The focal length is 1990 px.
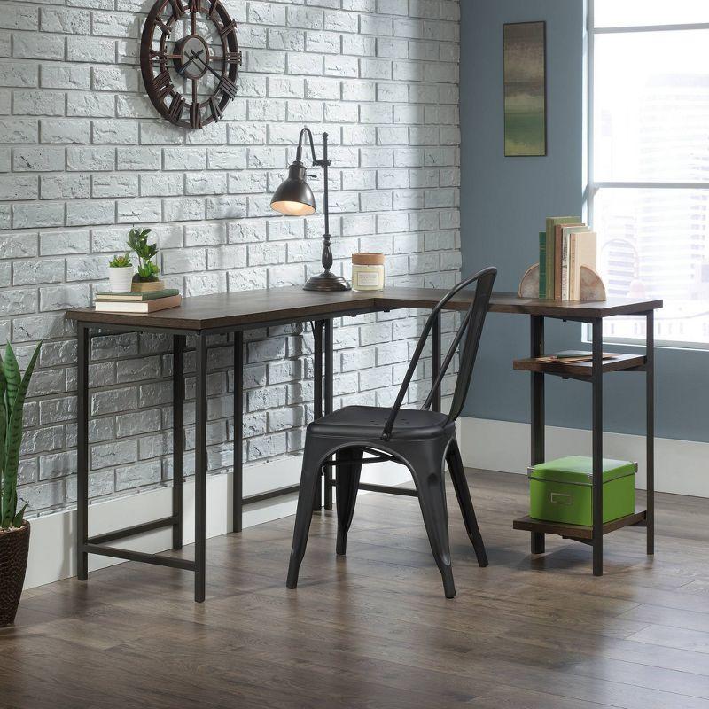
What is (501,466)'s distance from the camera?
822 cm

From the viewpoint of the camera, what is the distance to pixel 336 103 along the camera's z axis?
7219mm

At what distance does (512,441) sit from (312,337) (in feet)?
4.41

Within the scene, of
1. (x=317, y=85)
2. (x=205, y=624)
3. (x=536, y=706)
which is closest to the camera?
(x=536, y=706)

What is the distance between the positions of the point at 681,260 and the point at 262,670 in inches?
135

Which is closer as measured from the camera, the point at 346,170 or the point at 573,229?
the point at 573,229

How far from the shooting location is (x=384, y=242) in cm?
768

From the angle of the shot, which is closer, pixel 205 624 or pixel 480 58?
pixel 205 624

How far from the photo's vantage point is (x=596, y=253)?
6114 millimetres

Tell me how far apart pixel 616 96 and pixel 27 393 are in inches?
121

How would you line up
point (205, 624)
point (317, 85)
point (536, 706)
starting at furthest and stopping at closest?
point (317, 85) → point (205, 624) → point (536, 706)

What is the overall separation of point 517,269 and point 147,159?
2.40 m

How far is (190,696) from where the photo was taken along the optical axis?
4347mm

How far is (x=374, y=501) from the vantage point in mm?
7307

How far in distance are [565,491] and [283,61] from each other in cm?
188

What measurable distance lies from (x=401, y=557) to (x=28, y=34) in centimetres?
195

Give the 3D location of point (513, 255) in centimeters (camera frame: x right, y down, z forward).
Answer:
(65, -40, 809)

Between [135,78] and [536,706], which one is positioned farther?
[135,78]

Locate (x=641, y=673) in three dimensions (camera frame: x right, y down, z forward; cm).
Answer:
(66, 73, 455)

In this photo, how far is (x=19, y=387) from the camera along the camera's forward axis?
16.7 feet

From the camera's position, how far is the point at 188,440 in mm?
6434

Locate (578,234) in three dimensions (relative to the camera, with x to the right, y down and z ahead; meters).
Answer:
(0.68, -0.36, 6.00)

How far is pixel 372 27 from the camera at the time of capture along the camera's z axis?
7.47 m
